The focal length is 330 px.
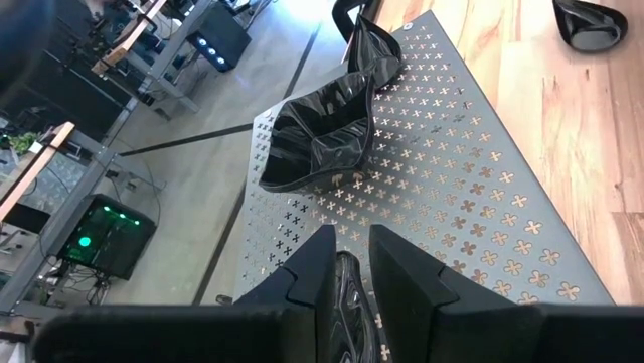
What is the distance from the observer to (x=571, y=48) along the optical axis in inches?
13.80

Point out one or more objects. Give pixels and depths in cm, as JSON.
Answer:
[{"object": "squarish plate", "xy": [317, 141], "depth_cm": 27.2}, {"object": "leaf plate", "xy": [367, 45], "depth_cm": 27.7}]

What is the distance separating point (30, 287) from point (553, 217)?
9.351 feet

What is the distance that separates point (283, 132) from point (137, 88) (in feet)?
12.127

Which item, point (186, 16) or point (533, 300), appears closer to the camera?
point (533, 300)

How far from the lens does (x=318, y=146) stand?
0.270 metres

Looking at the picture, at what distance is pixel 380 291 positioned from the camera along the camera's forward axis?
0.092m

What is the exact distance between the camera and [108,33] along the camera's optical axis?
2809 mm

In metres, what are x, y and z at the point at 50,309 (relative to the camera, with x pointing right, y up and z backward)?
(-1.830, -0.830, -2.157)

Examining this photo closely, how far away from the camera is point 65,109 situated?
10.705 ft

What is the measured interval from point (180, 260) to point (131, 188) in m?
1.119

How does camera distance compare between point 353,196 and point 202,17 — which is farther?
point 202,17

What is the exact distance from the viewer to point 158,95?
3.555 metres

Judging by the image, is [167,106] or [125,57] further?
[167,106]

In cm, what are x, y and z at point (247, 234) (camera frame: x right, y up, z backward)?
(-6.6, -4.2, -27.8)

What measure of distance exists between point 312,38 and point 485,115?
9.438 feet

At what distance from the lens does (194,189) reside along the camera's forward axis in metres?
2.491

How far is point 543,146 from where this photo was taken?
0.312 m
